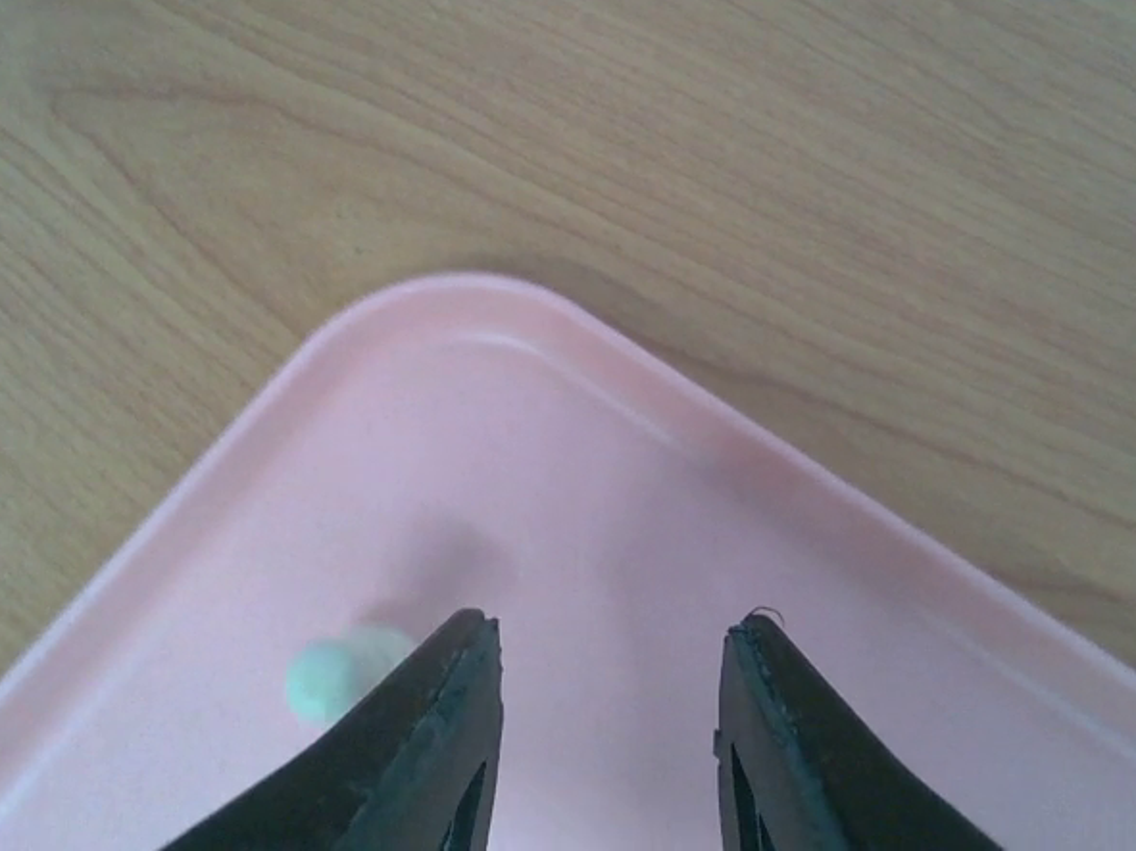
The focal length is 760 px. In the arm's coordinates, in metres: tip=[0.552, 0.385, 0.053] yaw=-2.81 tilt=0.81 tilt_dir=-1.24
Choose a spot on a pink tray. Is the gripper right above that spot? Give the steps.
Pink tray: at (466, 446)
Where the gripper would land: (619, 658)
Error right in the picture ≈ -0.028 m
Error up in the picture ≈ 0.036 m
Picture right, in the arm's axes = (cos(yaw), sin(yaw)) = (cos(-2.81), sin(-2.81)) = (-0.946, -0.326)
Picture up, in the arm's axes = (-sin(yaw), cos(yaw)) = (0.326, -0.946)
Move = error right · picture right + error up · picture up = -0.028 · (-0.946, -0.326) + 0.036 · (0.326, -0.946) = (0.038, -0.025) m
New position = tip + move = (0.552, 0.385) + (0.038, -0.025) = (0.590, 0.360) m
Length of the move = √(0.038² + (-0.025)²) = 0.045 m
Lined up (within 0.02 m)? 0.045 ≥ 0.02, so no
